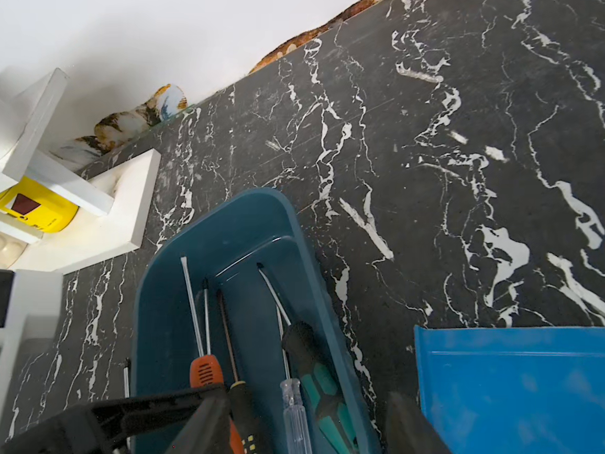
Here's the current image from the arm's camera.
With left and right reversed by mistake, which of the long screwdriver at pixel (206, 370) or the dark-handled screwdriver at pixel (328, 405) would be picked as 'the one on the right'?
The long screwdriver.
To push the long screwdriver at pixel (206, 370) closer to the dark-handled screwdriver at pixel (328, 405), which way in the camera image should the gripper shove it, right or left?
Right.
